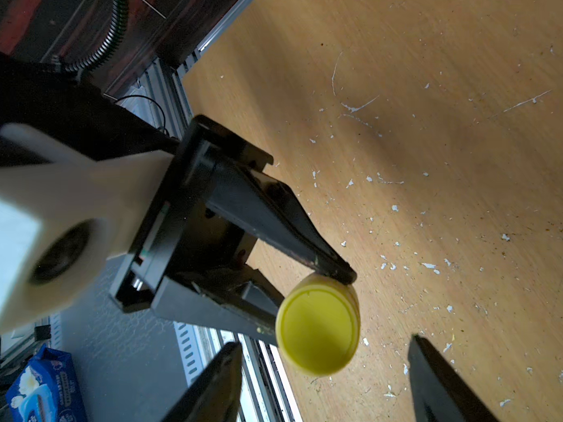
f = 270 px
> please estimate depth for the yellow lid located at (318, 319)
4.2 in
